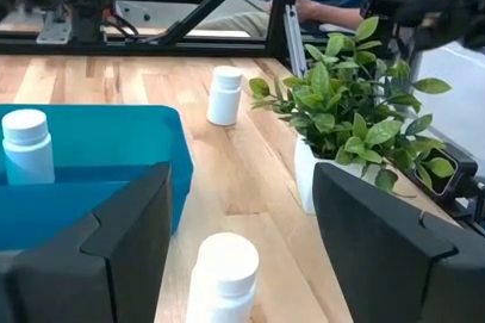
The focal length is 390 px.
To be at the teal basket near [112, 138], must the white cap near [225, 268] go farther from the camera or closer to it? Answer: Farther
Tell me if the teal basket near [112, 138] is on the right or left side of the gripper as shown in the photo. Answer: Left
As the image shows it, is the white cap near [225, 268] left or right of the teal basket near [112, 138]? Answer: Right
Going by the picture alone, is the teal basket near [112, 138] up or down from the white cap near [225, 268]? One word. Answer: Up
